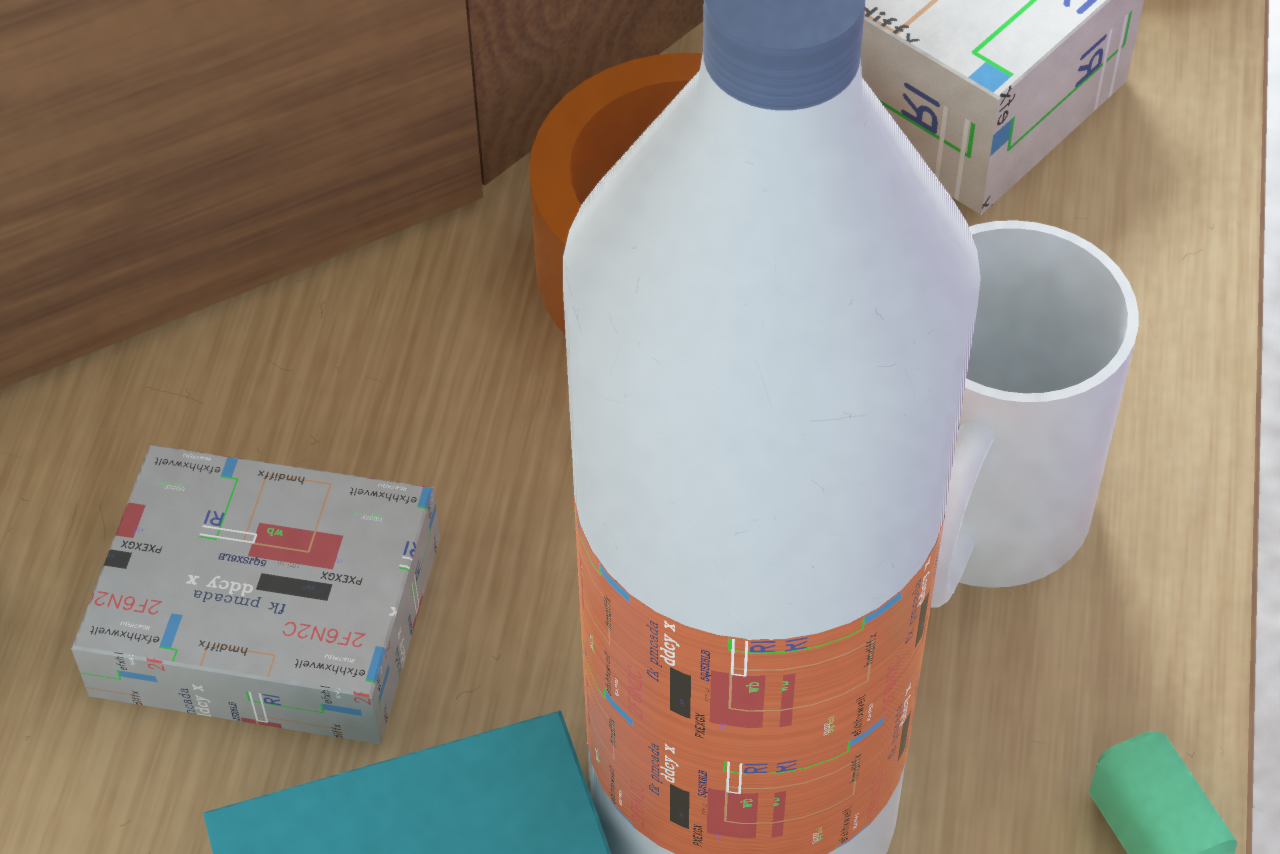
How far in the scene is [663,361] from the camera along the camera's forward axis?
49.1 centimetres

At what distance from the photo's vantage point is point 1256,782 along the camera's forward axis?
1724 mm

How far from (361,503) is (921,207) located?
285mm

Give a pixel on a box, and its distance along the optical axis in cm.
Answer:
(260, 594), 71.2 cm

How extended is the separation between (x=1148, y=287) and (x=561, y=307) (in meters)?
0.195

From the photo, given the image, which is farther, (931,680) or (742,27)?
(931,680)

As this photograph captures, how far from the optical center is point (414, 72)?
0.777m

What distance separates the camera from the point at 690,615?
0.551 m

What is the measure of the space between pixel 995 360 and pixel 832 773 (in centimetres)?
19.1

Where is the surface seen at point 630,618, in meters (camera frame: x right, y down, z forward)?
(-0.002, 0.044, 0.569)

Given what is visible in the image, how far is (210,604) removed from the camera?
710 millimetres

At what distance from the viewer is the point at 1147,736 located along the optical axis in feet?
2.243

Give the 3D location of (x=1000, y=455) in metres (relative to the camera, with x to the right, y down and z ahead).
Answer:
(0.102, 0.008, 0.691)

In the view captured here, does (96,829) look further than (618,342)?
Yes

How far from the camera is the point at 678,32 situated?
883 millimetres

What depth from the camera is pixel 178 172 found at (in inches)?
29.86

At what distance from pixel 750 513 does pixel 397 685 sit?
24.0 cm

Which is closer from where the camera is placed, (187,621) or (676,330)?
(676,330)
